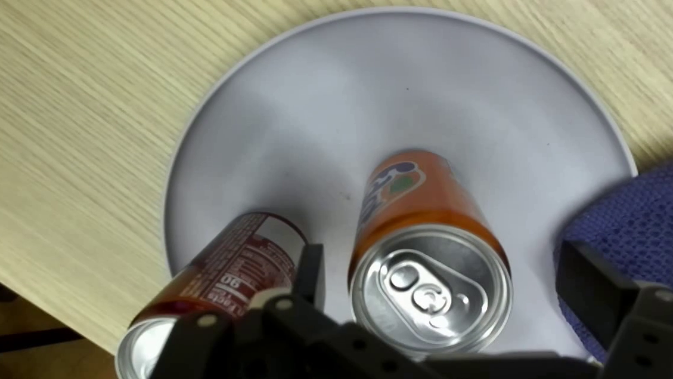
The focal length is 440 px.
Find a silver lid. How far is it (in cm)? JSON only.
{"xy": [431, 284], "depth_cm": 14.3}
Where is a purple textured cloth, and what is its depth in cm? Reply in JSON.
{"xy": [658, 225], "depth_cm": 21.4}
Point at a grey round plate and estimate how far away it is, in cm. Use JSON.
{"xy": [381, 81], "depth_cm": 22.1}
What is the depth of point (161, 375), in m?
0.087
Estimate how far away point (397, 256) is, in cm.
14.2
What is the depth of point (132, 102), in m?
0.240
